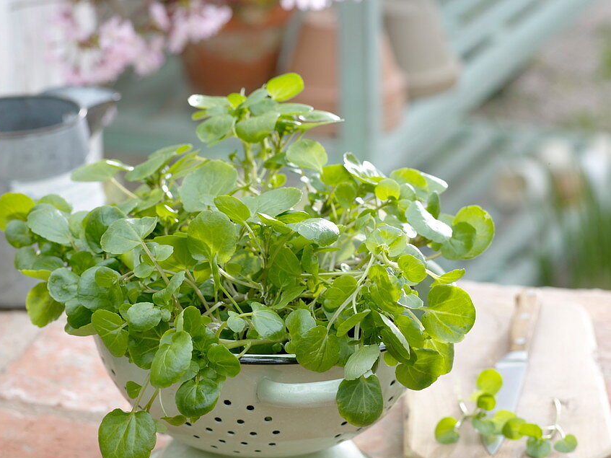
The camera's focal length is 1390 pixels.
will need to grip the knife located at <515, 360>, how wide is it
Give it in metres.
~0.019 metres.
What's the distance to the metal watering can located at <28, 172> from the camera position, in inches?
~43.0 inches.
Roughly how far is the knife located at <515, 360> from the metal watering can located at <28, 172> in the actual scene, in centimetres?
~40.2 centimetres.
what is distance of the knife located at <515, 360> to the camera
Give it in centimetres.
~97.0 centimetres.
